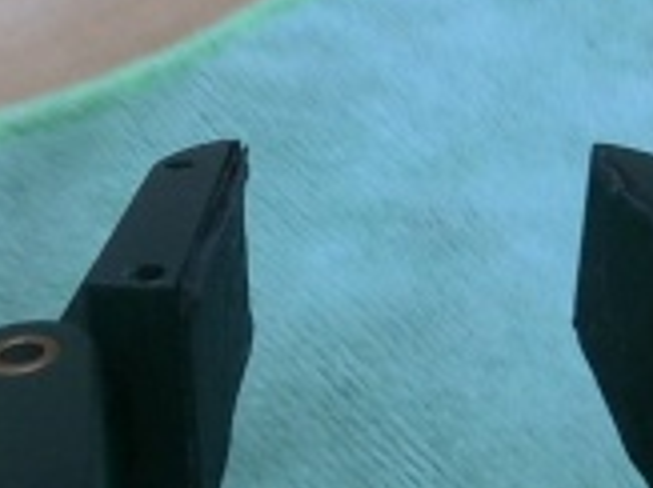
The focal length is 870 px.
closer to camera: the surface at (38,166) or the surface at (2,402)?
The surface at (2,402)

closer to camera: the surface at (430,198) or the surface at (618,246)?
The surface at (618,246)

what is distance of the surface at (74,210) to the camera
0.159 m

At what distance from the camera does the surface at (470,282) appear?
0.162 m

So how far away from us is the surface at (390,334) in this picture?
0.155 m

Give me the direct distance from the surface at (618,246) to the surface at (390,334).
0.064 m

